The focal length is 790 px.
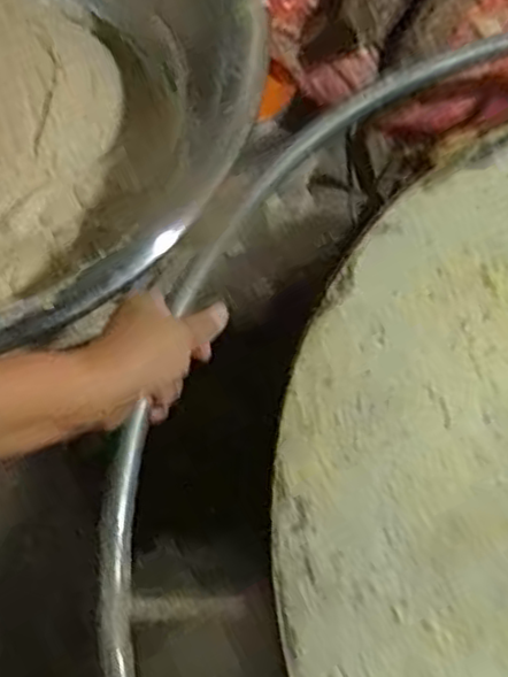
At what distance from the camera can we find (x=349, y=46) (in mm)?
767

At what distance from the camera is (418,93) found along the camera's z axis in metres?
0.766

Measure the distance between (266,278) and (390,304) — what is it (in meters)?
0.262

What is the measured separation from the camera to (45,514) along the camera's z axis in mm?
1273

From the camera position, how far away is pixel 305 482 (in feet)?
1.529

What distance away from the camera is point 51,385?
428 mm

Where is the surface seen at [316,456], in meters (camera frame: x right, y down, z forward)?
(0.034, 0.068, 0.473)

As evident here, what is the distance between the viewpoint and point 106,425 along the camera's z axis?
481 mm

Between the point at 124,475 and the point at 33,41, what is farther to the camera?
the point at 33,41

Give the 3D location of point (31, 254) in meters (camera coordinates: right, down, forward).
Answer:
(-0.207, -0.078, 0.704)

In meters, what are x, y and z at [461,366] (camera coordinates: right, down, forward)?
(0.121, 0.016, 0.500)

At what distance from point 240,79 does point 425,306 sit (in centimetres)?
24.2

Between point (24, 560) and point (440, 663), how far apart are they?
0.950m

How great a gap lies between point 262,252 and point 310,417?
30.4 cm

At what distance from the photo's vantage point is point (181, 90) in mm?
797

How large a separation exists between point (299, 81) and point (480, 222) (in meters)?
0.319

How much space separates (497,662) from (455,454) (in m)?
0.109

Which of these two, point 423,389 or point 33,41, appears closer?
point 423,389

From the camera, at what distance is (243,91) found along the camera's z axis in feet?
2.003

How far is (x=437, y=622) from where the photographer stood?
0.446 metres
